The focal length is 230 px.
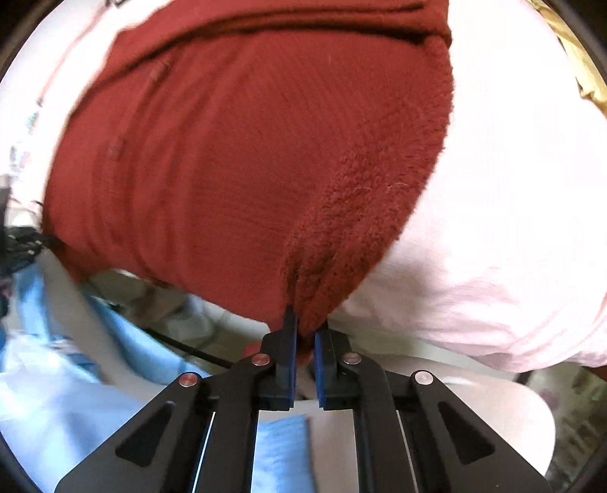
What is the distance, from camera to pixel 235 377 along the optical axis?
2.68 inches

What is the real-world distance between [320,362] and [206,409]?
46mm

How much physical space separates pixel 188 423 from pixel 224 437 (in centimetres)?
1.4

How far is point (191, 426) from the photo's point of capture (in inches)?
1.94

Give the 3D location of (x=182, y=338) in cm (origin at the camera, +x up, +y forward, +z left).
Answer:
(-20.6, 49.6, 29.5)

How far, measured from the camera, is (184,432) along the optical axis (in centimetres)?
4.5

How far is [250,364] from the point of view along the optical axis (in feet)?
0.246

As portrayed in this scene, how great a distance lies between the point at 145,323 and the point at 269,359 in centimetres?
59.6

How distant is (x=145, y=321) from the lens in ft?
1.622

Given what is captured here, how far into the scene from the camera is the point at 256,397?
6.4cm

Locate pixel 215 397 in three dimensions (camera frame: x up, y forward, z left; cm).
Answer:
(-4.7, 6.3, 2.9)

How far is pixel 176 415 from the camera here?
0.049 metres

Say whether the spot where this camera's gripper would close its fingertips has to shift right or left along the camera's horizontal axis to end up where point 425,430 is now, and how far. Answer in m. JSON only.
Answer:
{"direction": "right", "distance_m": 0.034}

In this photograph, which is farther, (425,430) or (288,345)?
(288,345)

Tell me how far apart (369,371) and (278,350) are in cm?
3.6

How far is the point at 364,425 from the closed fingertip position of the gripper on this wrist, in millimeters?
83

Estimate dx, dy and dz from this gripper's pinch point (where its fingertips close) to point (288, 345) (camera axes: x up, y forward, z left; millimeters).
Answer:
(0, -40, 7)

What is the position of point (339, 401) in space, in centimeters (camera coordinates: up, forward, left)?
(-4.8, 6.6, -1.2)

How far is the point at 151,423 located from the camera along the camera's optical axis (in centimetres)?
4.5

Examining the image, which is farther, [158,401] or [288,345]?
[288,345]

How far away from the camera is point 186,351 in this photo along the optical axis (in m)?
0.464
